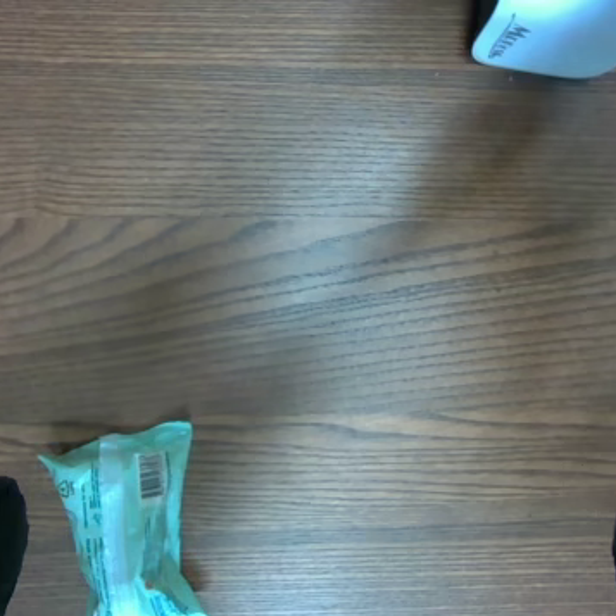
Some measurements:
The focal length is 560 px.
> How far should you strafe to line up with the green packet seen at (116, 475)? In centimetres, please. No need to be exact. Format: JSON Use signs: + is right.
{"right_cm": -11}
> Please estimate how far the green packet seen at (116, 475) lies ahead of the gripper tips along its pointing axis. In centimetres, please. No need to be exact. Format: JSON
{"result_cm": 17}
